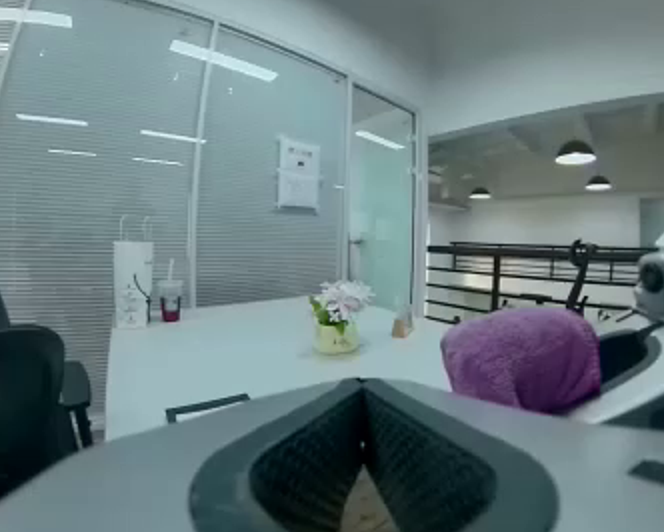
Operator: what's the gap in depth from pixel (597, 51) to pixel (589, 195)
Answer in centimetres. Just the number.
Robot: 153
Operator: Pixel (399, 143) — depth in centimetres? Just the number.
Robot: 272
Operator: please estimate depth for pixel (179, 255)
Answer in centimetres. Just the number.
Robot: 163
Operator: Measure how far pixel (399, 143) and pixel (297, 167) are from each other. Answer in centimetres. Just the number.
Robot: 123
